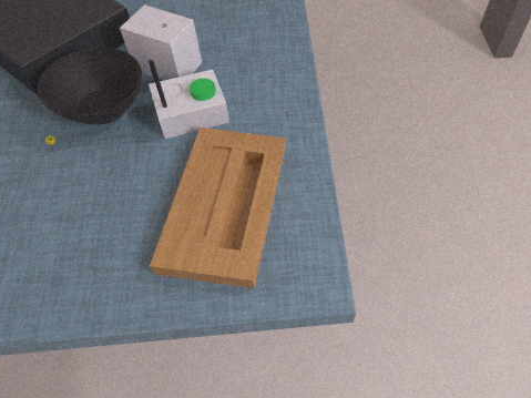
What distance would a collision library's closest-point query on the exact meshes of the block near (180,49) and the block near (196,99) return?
22mm

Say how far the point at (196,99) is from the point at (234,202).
143mm

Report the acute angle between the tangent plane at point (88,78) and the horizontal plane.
52 degrees

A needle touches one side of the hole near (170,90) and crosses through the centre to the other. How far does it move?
32mm

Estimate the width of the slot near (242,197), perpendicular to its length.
23mm

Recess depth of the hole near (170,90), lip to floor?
3mm

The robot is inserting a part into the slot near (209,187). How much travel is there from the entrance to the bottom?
4mm

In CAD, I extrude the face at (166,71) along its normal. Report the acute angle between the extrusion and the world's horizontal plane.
0 degrees

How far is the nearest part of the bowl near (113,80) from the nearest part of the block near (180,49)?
14mm

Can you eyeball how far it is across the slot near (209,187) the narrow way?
23mm

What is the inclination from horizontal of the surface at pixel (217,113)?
90 degrees

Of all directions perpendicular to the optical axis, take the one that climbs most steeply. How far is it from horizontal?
34 degrees

